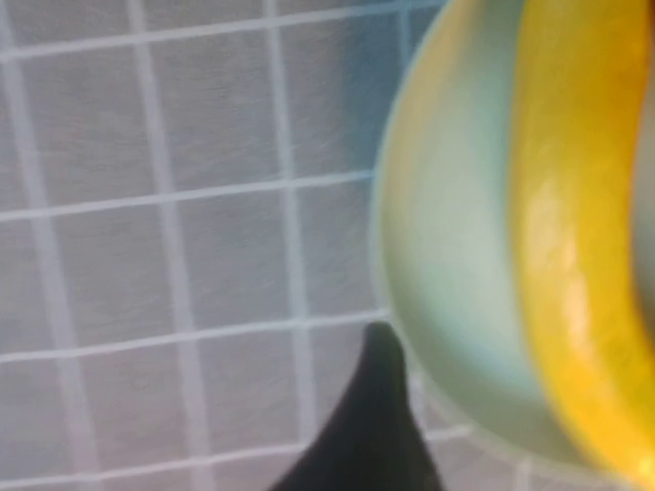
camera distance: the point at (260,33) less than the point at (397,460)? No.
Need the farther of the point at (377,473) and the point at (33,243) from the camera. The point at (33,243).
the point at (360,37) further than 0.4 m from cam No.
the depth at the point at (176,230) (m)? ~0.187 m.
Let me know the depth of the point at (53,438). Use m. ~0.200 m.
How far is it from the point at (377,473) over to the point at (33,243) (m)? ~0.149 m.
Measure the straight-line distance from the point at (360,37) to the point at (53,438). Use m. ~0.158 m.
